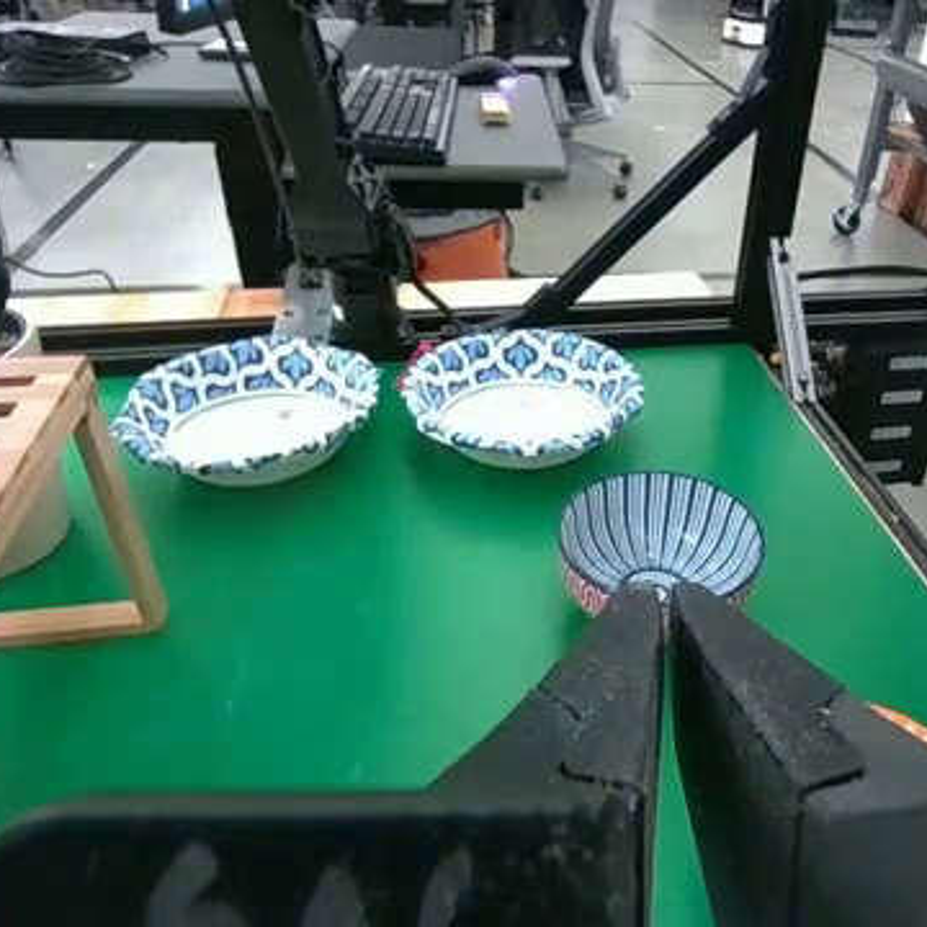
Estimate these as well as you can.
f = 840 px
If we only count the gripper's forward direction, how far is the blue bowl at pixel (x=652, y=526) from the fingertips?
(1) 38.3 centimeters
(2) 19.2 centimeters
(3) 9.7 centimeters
1
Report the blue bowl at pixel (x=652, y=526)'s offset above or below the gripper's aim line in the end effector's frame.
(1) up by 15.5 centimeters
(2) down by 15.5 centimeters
2
